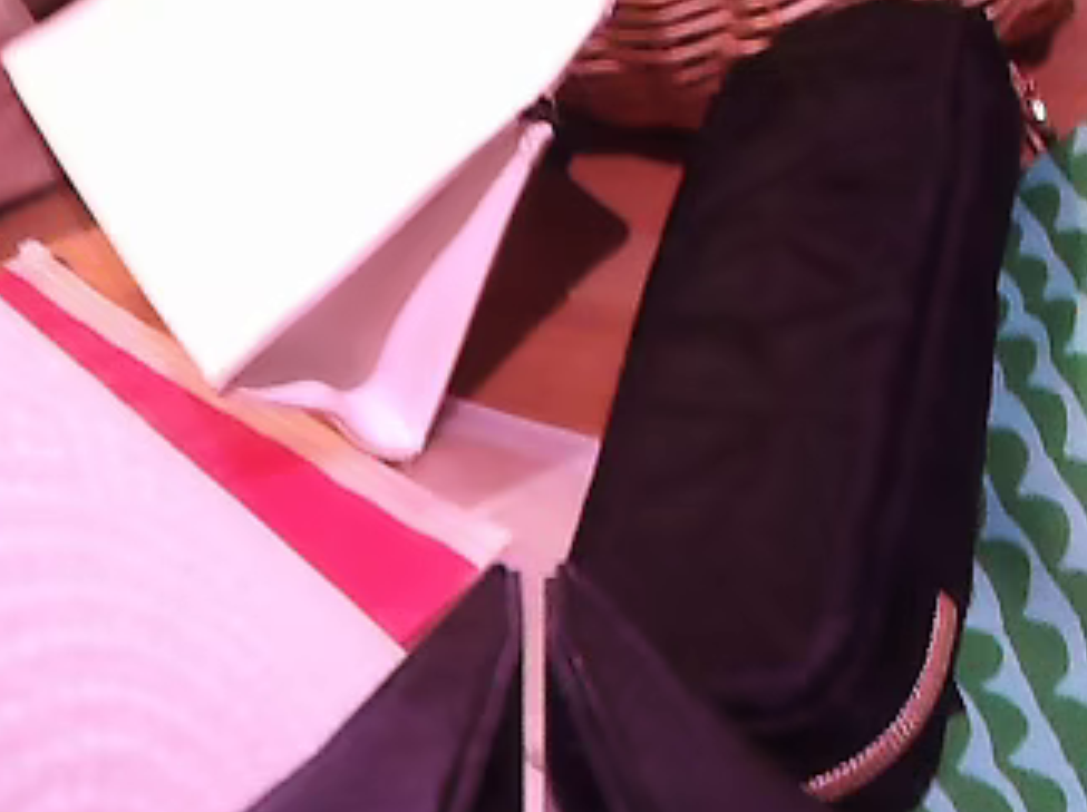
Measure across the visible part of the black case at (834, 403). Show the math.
Real size ≈ 8.2 cm
Edge pixels: (625, 372), (985, 426)
Apparent size = √((985 − 625)² + (426 − 372)²) = 364 px
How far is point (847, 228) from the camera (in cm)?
35.3
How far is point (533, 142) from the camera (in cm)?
39.4
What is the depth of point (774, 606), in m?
0.28
